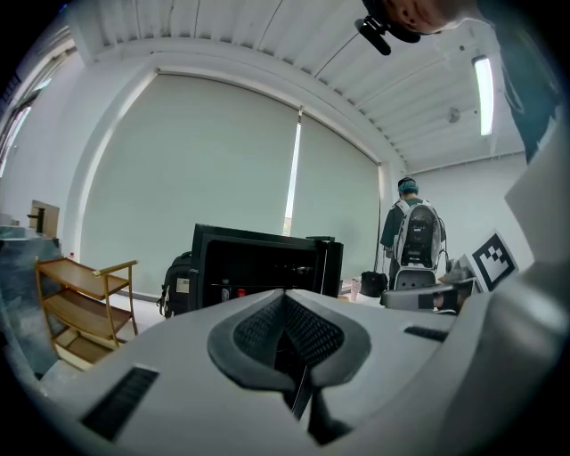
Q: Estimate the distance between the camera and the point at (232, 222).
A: about 101.8cm
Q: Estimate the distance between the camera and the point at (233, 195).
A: about 102.3cm
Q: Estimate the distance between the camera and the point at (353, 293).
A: about 145.2cm
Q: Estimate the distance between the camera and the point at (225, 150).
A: about 98.3cm
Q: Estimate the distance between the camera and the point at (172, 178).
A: about 79.3cm
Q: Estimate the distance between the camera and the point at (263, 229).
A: about 113.9cm
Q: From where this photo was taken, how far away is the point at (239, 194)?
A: about 104.3cm
